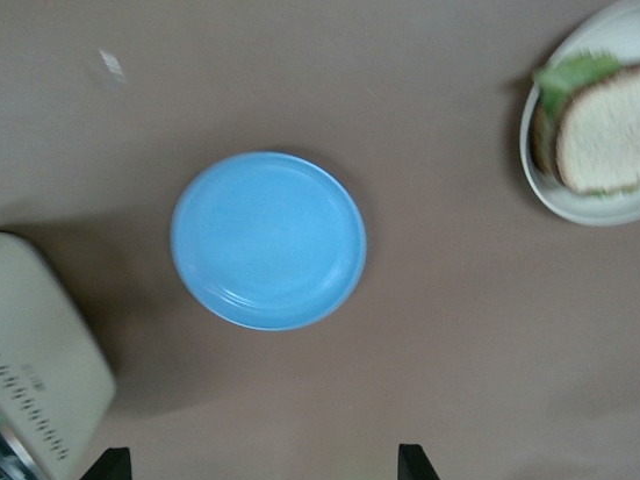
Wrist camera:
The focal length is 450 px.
### Does the plate at x=267, y=231 measure less than 500 millimeters from side to side? Return a boolean.
true

### How far back from the lens is the bread slice at x=603, y=148? A rough figure will do. Answer in a sentence.
It's about 406 millimeters away.

### Depth of the plate at x=267, y=231 from the viewer? A rough figure will do. Tell me briefly.
About 476 millimeters.

